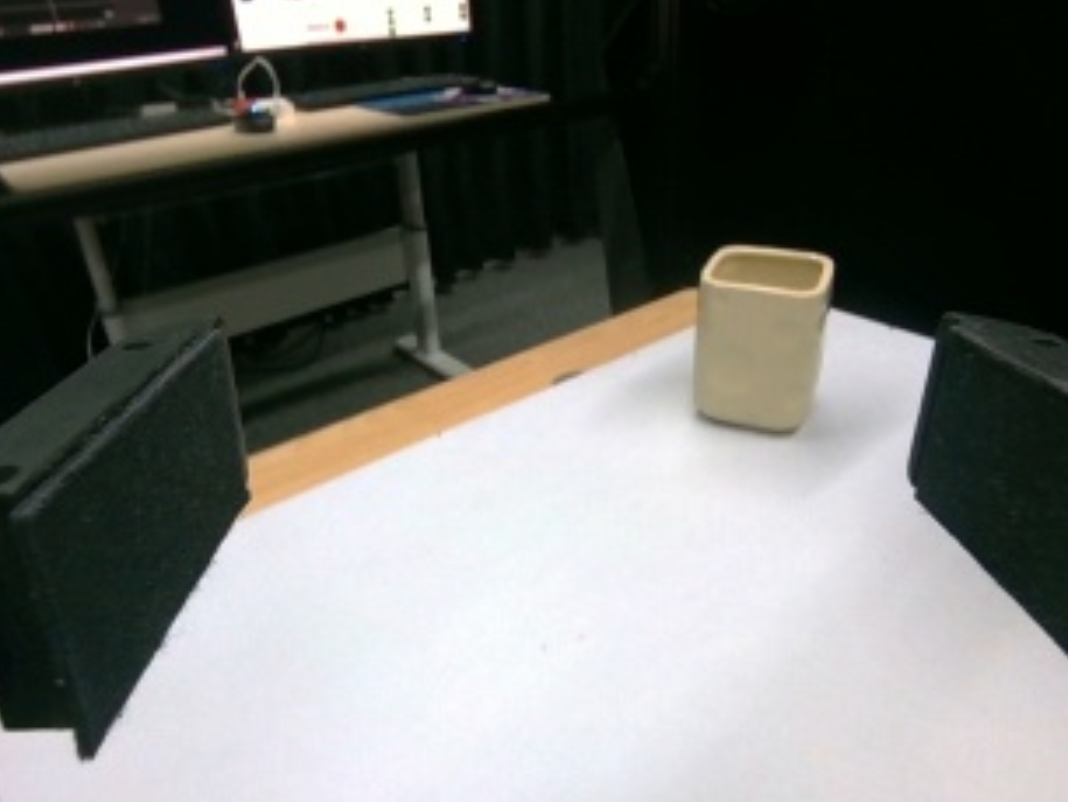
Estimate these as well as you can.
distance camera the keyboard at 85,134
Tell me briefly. I'd estimate 1283 mm.
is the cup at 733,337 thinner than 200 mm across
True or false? true
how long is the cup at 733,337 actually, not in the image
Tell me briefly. around 125 mm
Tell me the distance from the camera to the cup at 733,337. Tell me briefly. Depth: 506 mm.
